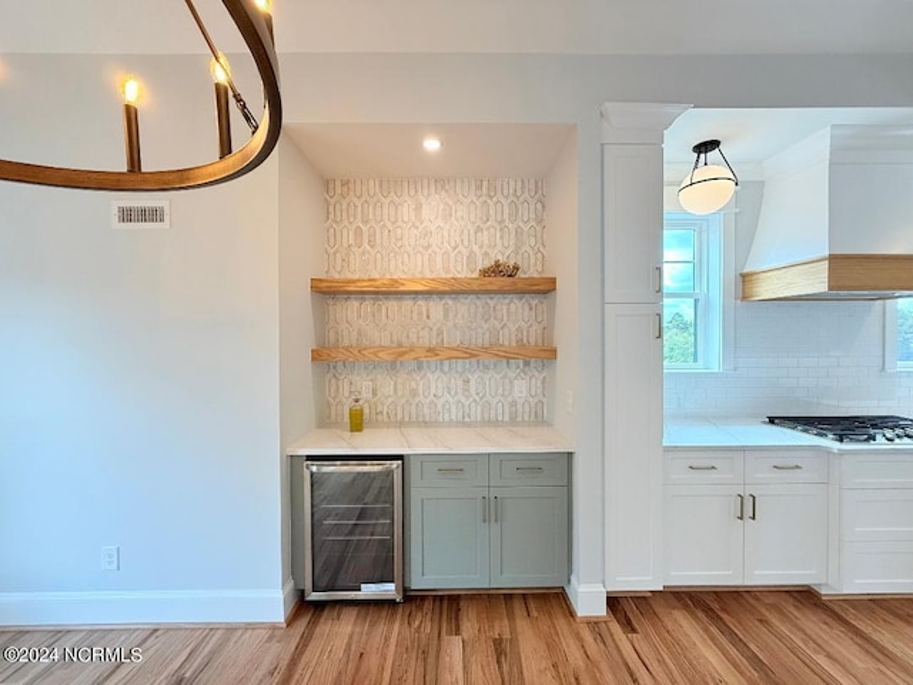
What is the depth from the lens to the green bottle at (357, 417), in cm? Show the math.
Edges: (356, 396), (356, 432)
Real span parallel to the image plane ≈ 22.5 cm
Span in the image = 432 - 396 = 36 px
Focal length ≈ 460 px
Depth = focal length * real span / span in the image = 460 * 22.5 / 36 = 287.5 cm
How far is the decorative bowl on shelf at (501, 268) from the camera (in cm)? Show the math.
Edges: (479, 269), (519, 270)
Real span parallel to the image plane ≈ 26.0 cm
Span in the image = sqrt((519 - 479)^2 + (270 - 269)^2) = 40 px
Depth = focal length * real span / span in the image = 460 * 26.0 / 40 = 299.0 cm
